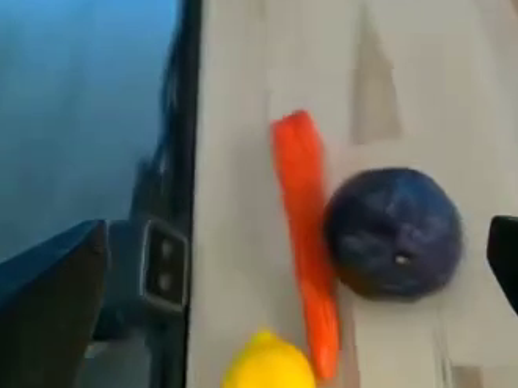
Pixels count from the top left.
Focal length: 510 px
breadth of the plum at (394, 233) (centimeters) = 6.2
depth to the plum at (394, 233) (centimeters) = 22.3
